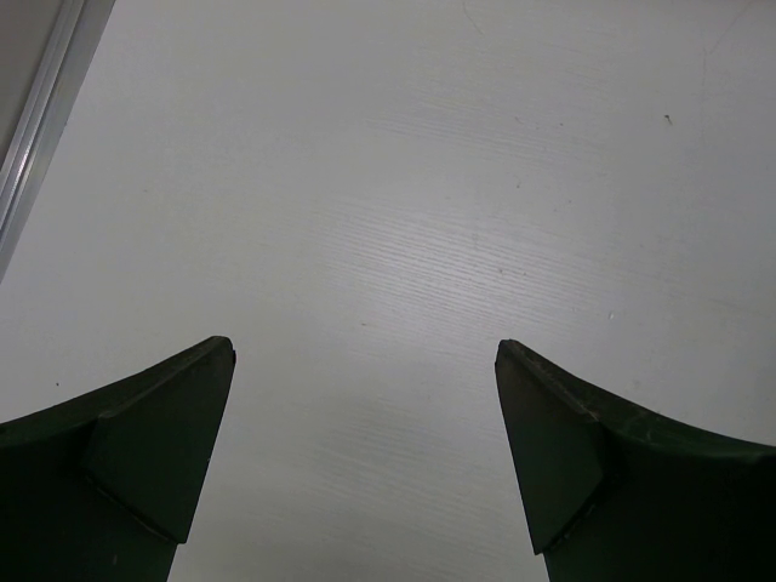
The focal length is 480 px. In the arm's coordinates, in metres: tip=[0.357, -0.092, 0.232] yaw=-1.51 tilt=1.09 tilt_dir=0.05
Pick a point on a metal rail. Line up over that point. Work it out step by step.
Metal rail: at (36, 135)
Spot straight below the gripper: (372, 376)
Gap right in the image ≈ -0.299 m
Gap up in the image ≈ 0.212 m
Image right, in the arm's axes = (cos(yaw), sin(yaw)) = (cos(-1.51), sin(-1.51)) = (0.061, -0.998)
Image up, in the arm's axes = (-sin(yaw), cos(yaw)) = (0.998, 0.061)
Move = gap right * image right + gap up * image up = -0.299 * (0.061, -0.998) + 0.212 * (0.998, 0.061) = (0.193, 0.311) m
New position = tip + move = (0.357, -0.092) + (0.193, 0.311) = (0.550, 0.219) m
Length of the move = sqrt(0.193^2 + 0.311^2) = 0.366 m
Lined up already (within 0.02 m)? 0.366 >= 0.02, so no
